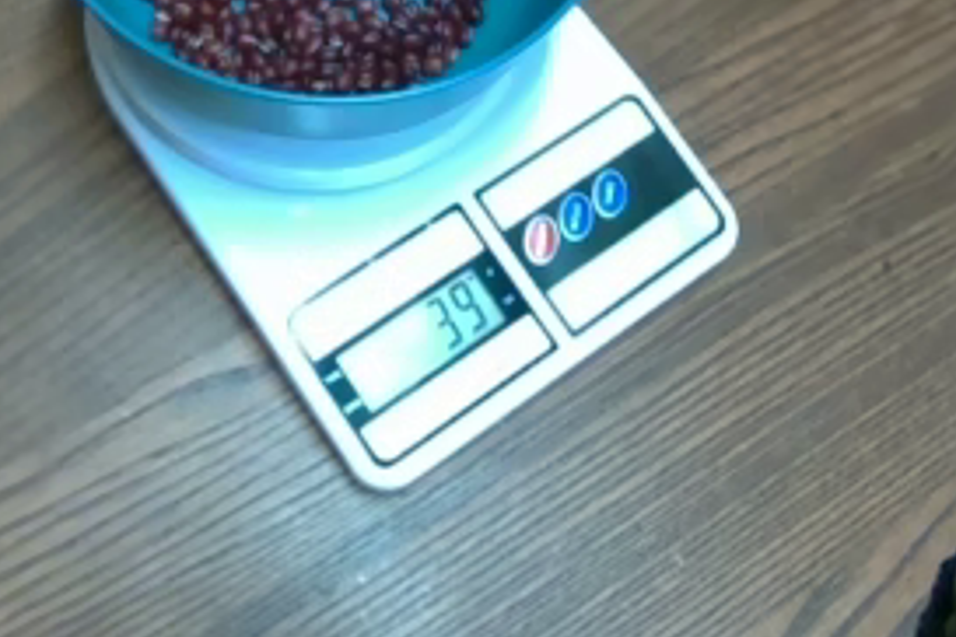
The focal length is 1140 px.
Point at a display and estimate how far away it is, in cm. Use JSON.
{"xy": [449, 320], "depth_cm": 35.2}
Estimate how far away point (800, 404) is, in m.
0.37
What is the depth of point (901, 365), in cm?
38.1
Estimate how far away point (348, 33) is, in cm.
35.3
